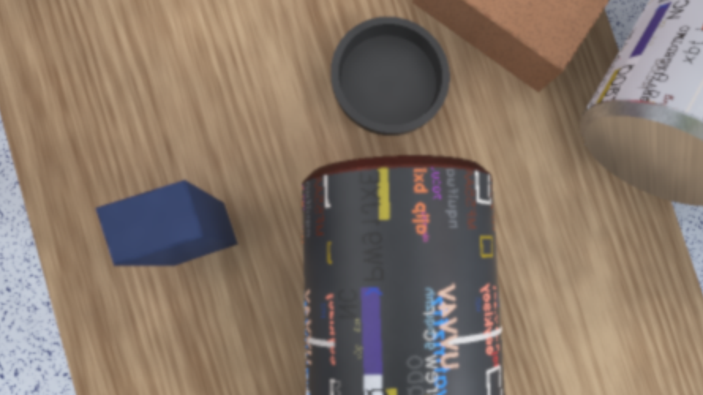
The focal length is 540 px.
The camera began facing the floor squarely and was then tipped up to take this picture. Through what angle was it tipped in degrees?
8 degrees

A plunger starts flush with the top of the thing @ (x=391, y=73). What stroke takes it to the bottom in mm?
10 millimetres

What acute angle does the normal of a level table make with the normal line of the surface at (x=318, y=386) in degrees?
62 degrees

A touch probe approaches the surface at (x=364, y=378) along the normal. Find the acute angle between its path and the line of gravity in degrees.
28 degrees

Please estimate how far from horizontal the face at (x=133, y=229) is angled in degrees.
0 degrees

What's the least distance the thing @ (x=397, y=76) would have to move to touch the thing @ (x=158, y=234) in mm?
66 millimetres

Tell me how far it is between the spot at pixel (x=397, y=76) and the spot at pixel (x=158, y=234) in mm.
130 millimetres

